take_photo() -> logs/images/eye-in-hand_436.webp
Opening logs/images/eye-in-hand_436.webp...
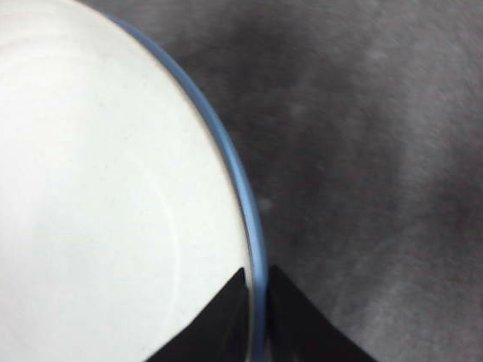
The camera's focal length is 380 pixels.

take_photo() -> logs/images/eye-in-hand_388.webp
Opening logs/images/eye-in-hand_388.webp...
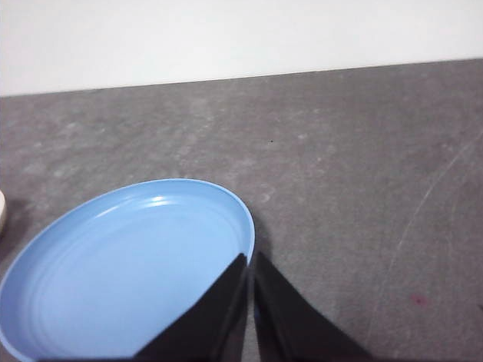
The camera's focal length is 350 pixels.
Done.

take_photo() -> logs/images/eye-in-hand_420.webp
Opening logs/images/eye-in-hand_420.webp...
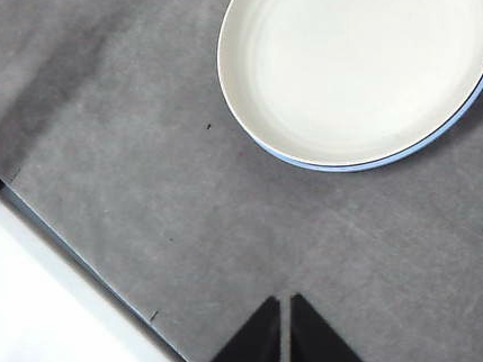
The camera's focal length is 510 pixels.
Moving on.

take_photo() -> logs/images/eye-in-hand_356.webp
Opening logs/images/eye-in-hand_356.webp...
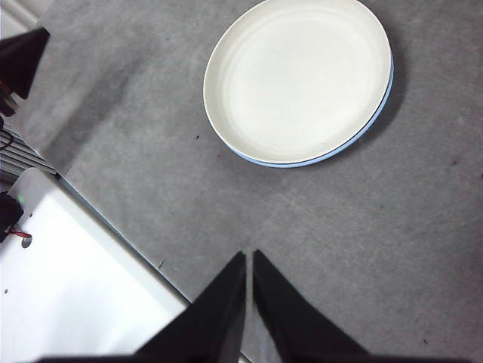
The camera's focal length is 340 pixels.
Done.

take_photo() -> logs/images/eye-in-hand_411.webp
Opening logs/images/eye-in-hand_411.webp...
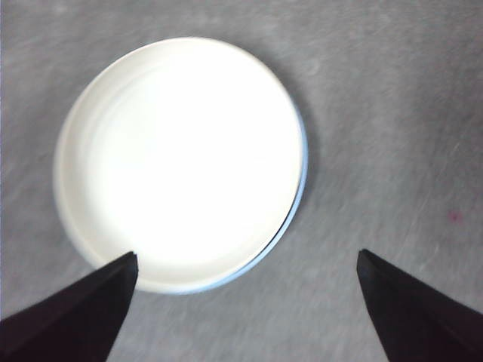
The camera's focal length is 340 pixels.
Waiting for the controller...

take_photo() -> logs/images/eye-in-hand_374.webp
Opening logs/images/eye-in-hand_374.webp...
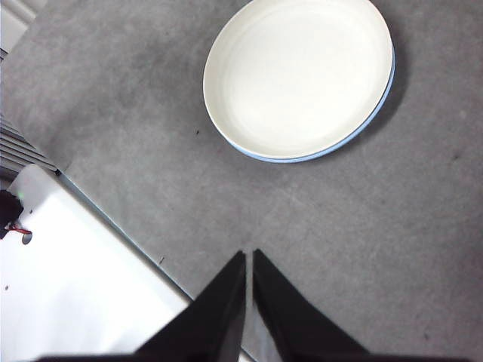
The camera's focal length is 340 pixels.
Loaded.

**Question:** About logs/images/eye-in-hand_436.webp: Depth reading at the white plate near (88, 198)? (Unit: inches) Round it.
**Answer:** 7 inches

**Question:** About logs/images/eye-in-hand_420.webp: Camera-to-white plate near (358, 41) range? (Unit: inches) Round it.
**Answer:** 15 inches

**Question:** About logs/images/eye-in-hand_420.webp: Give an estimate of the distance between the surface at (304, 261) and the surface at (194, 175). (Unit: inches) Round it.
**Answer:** 5 inches

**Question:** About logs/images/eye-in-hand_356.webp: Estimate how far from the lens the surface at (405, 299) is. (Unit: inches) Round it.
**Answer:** 11 inches

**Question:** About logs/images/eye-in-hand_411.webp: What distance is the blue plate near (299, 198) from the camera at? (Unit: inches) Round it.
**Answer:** 10 inches

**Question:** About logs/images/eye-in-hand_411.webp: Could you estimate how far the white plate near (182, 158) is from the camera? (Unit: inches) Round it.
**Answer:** 12 inches

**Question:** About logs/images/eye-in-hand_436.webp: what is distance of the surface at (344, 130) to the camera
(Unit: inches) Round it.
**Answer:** 7 inches

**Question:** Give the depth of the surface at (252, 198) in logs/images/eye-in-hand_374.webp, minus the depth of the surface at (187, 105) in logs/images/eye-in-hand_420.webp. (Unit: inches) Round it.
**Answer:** -3 inches

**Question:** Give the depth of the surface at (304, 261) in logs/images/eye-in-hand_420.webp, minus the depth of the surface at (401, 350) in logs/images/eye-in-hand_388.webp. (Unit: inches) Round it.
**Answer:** 6 inches

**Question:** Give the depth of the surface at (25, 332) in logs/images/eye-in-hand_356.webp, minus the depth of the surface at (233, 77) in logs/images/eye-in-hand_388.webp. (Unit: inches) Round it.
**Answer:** -12 inches

